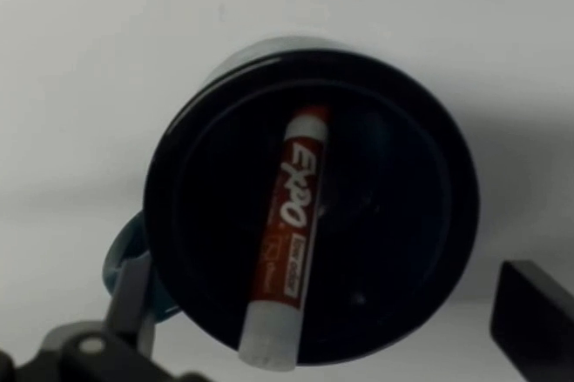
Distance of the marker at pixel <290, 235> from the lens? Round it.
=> roughly 21 cm
